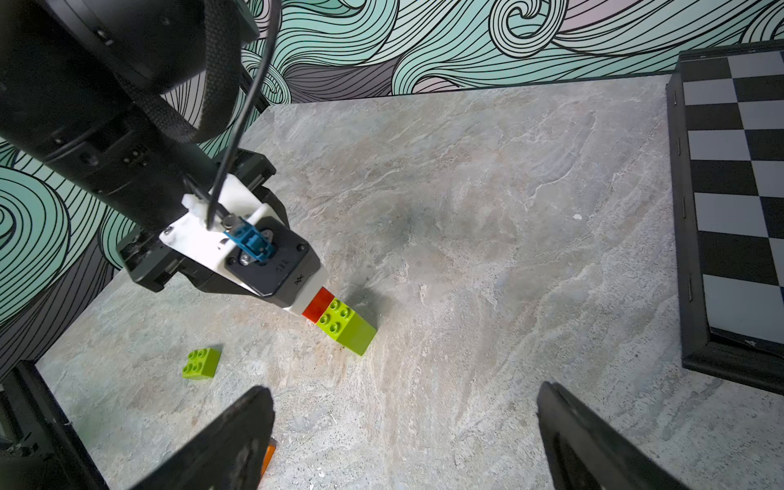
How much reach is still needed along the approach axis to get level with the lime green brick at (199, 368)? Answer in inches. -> 7.1
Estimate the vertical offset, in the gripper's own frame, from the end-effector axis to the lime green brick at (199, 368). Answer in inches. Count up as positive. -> -7.9
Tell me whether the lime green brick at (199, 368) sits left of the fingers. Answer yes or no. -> Yes
